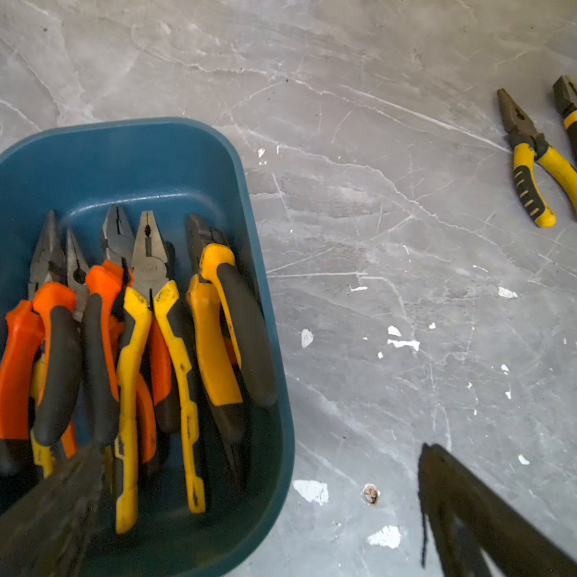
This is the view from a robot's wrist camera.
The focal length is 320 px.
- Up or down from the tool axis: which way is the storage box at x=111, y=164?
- Up
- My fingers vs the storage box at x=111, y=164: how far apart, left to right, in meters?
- Left by 0.109m
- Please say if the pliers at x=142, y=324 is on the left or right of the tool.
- Left
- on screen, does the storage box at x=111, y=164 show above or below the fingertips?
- Above
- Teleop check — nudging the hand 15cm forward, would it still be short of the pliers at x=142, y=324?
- No
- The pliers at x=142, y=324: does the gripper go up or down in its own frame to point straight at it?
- Down
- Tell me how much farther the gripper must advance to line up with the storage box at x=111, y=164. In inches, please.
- 7.5in
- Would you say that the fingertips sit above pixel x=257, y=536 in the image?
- Yes
